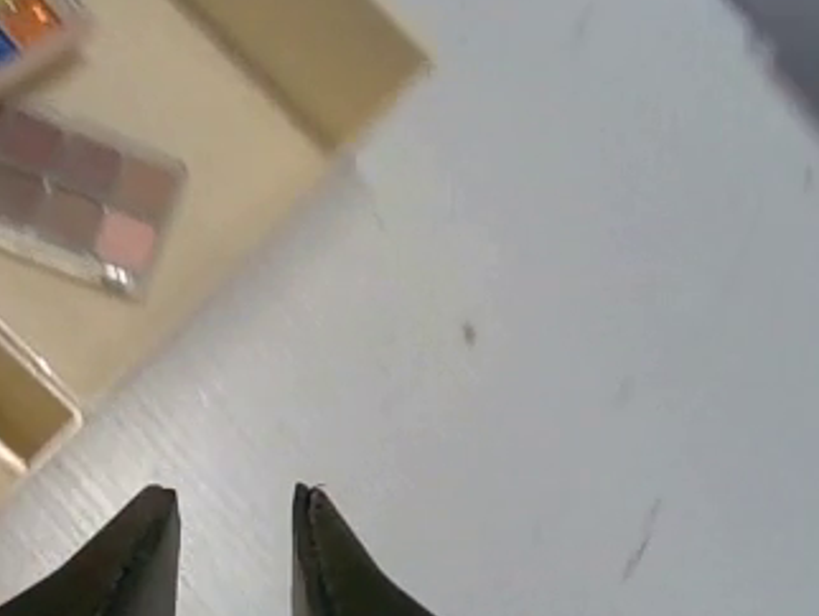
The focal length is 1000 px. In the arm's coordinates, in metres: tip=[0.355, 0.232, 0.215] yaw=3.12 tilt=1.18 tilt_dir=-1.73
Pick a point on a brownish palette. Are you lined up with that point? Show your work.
Brownish palette: pixel (62, 194)
Where the gripper would land if lowered straight down: (65, 602)
Gap right in the picture ≈ -0.012 m
Gap up in the picture ≈ 0.138 m
Picture right, in the arm's axes = (cos(yaw), sin(yaw)) = (cos(3.12), sin(3.12)) = (-1.000, 0.022)
Picture up, in the arm's axes = (-sin(yaw), cos(yaw)) = (-0.022, -1.000)
Move = gap right × picture right + gap up × picture up = -0.012 × (-1.000, 0.022) + 0.138 × (-0.022, -1.000) = (0.009, -0.138) m
Target = tip + move = (0.355, 0.232) + (0.009, -0.138) = (0.364, 0.094) m
Length of the move = √(0.009² + (-0.138)²) = 0.138 m
Lined up (within 0.02 m)? 0.138 ≥ 0.02, so no
